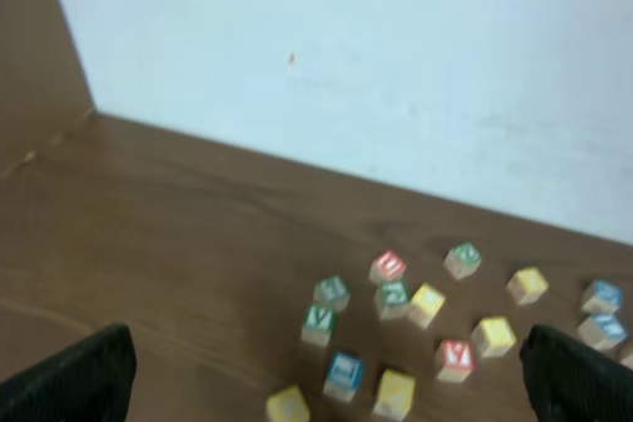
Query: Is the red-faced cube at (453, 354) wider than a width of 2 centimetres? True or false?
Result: true
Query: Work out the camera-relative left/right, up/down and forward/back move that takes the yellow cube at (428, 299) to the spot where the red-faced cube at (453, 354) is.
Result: right 1.5 centimetres, down 4.6 centimetres, back 4.4 centimetres
